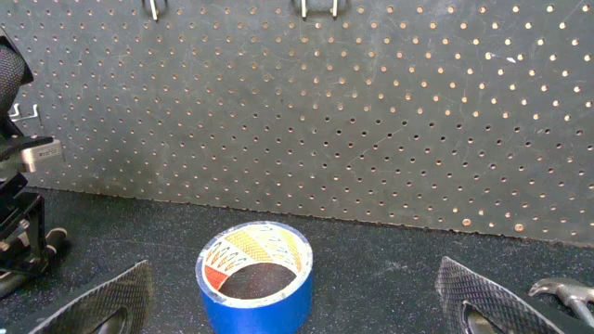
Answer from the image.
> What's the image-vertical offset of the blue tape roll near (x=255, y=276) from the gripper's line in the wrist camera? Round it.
down by 15 cm
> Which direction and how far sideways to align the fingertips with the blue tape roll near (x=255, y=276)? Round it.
left by 4 cm
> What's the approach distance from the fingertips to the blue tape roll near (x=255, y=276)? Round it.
roughly 13 cm
